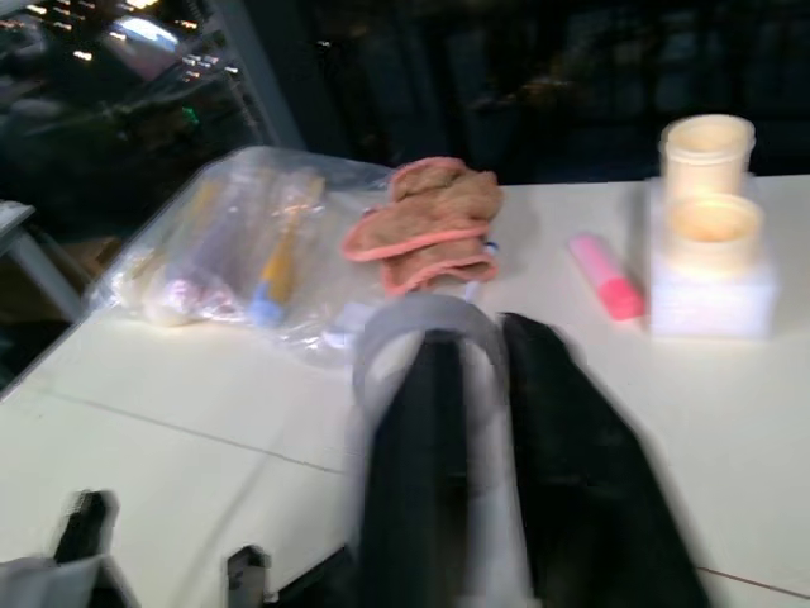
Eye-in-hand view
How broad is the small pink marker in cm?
2.6 cm
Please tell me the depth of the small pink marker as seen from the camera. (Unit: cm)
42.0 cm
